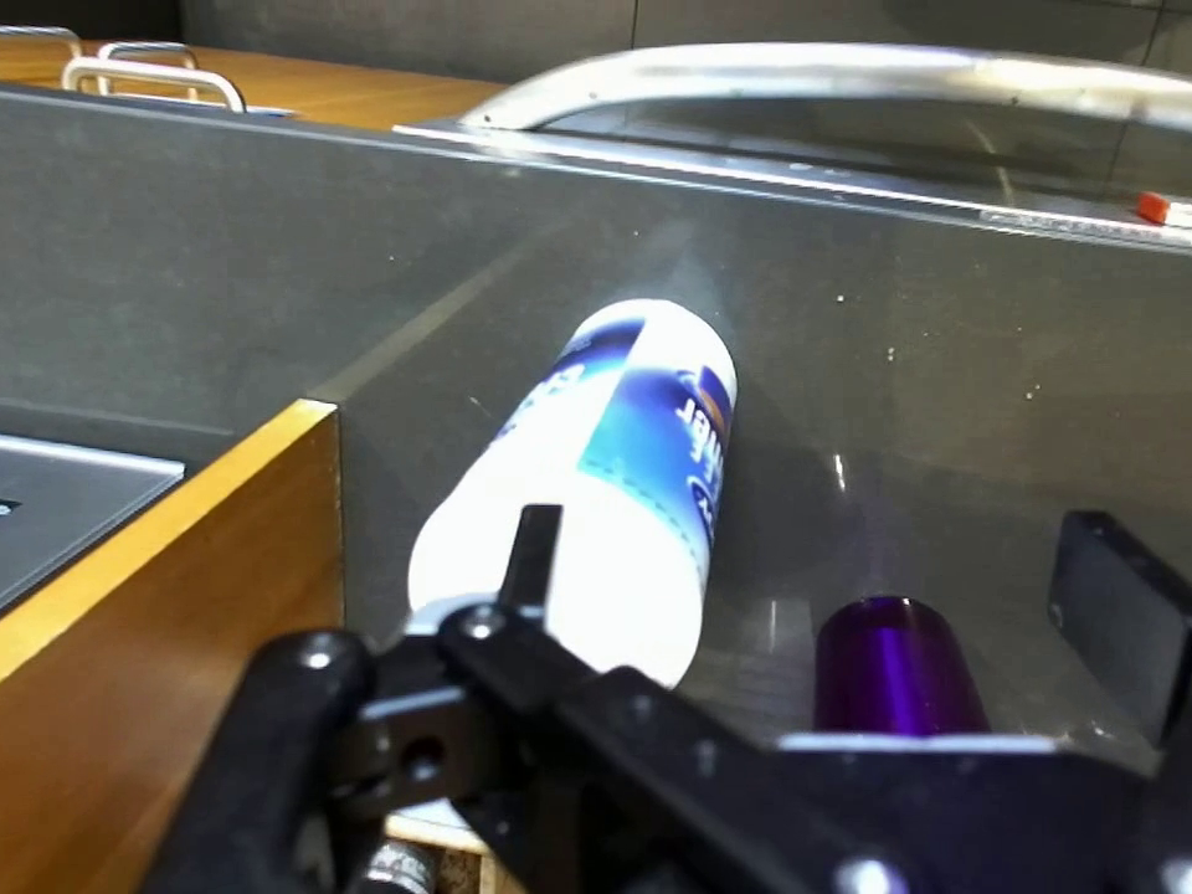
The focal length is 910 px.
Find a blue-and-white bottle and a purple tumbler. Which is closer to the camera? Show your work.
Blue-and-white bottle: at (621, 489), depth: about 22.6 cm
Purple tumbler: at (898, 671), depth: about 37.5 cm
Comparison: 22.6 < 37.5
Answer: blue-and-white bottle
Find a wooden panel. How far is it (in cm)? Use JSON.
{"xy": [210, 597], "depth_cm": 34.0}
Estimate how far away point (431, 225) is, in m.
0.387
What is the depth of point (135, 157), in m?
0.400
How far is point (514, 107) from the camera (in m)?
0.445
